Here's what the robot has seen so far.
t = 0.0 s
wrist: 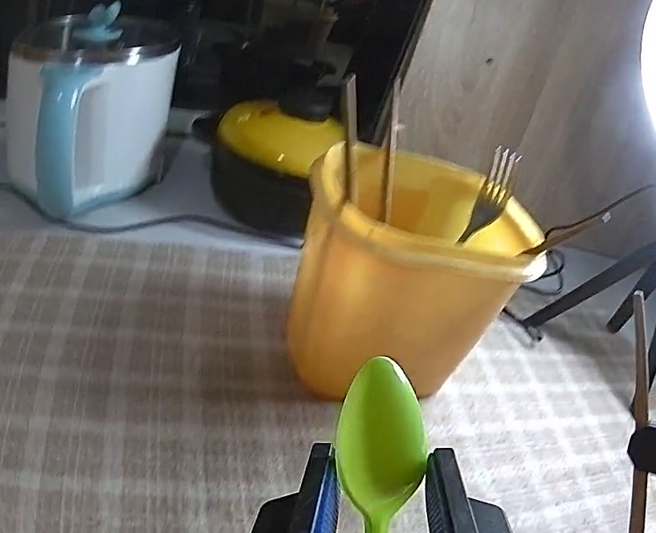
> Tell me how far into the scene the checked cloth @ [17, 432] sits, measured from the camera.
Around 9.6 inches.
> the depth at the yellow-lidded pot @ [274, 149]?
Around 16.6 inches.
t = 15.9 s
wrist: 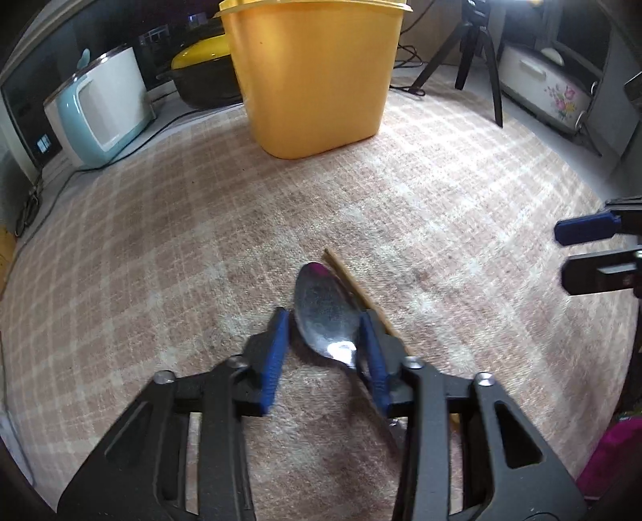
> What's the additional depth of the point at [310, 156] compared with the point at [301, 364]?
Around 3.4 inches.
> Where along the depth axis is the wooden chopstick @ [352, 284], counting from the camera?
Around 5.3 inches.
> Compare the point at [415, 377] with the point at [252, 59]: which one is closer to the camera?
The point at [415, 377].
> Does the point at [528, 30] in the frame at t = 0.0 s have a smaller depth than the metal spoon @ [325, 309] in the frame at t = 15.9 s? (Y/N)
N.
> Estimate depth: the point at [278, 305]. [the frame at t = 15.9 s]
Around 5.2 inches.
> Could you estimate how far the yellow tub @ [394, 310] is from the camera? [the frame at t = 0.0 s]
Around 10.8 inches.
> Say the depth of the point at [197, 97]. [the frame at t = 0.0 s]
Around 23.4 inches.
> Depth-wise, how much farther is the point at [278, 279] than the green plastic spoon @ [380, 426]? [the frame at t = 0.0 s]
Around 12.1 inches.
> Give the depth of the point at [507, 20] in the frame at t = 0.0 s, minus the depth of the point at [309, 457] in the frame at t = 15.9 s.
15.6 inches.
